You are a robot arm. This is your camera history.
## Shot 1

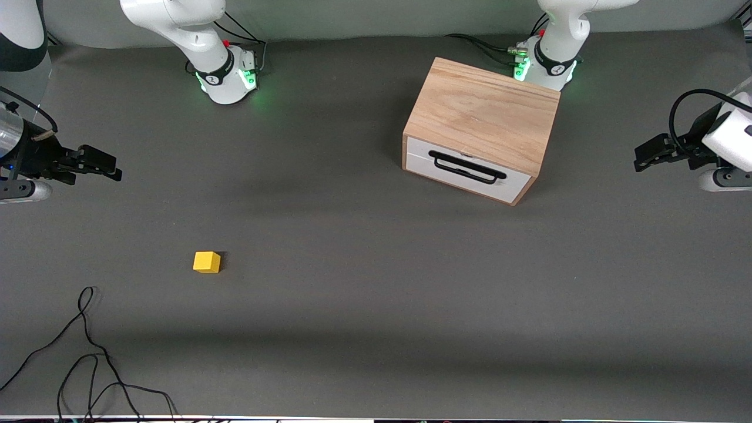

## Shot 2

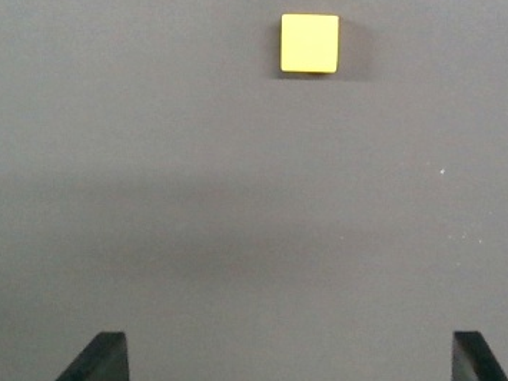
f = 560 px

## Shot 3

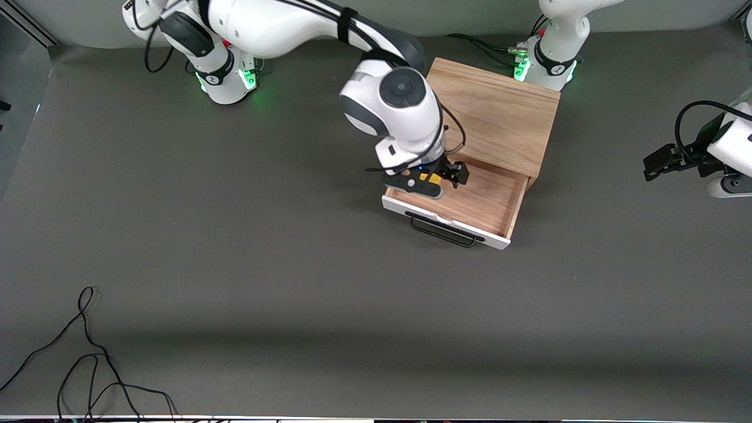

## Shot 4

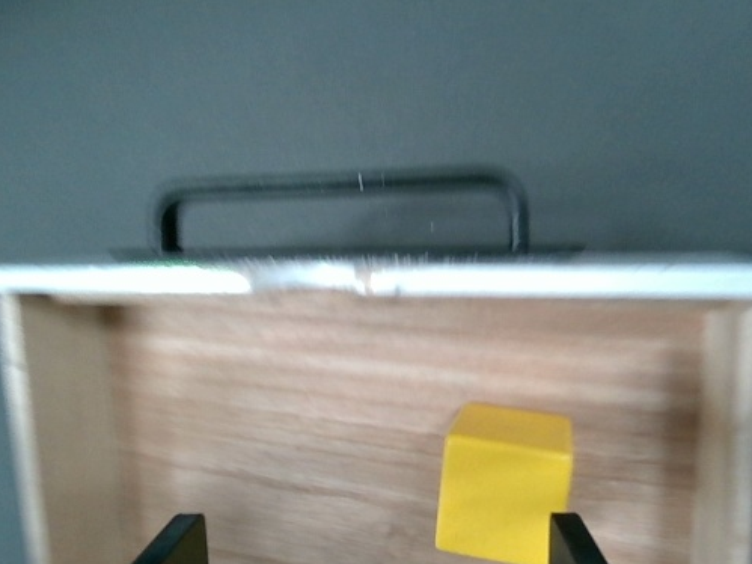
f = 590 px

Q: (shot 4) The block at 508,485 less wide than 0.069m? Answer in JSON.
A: {"value": true}
